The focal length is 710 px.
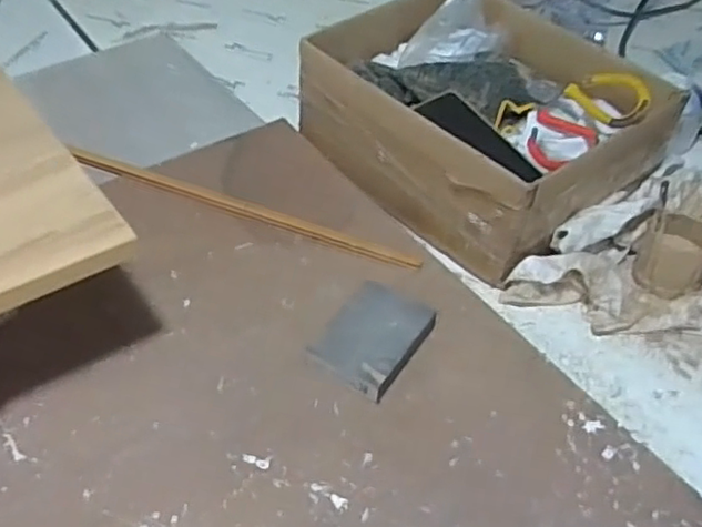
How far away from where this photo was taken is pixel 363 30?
80.2cm

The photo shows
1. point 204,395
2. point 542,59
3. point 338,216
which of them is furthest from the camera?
point 542,59

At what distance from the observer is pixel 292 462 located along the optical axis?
514 millimetres

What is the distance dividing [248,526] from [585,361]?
1.057 feet

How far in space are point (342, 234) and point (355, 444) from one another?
0.785 feet

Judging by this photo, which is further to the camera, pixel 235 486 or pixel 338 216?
pixel 338 216

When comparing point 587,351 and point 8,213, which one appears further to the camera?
point 587,351

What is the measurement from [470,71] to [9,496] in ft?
1.945

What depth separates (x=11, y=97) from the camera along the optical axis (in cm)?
64.2

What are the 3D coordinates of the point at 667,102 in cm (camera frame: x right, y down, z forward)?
(30.2, -15.3, 70.3)

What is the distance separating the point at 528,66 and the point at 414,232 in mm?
253

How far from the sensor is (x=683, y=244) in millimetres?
645

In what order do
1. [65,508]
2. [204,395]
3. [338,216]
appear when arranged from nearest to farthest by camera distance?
1. [65,508]
2. [204,395]
3. [338,216]

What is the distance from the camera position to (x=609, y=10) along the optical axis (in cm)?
104.5

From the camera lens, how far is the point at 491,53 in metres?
0.822

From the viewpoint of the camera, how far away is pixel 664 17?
110.7 centimetres

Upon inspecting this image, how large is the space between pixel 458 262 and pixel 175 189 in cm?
29.7

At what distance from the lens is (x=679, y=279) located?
65.4cm

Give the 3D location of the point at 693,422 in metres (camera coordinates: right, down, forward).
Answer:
(0.278, 0.130, 0.579)

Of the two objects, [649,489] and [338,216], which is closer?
[649,489]

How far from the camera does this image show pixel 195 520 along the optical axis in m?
0.476

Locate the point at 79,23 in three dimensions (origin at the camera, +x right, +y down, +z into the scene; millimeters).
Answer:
(-382, -334, 999)

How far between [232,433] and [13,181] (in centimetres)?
25.4
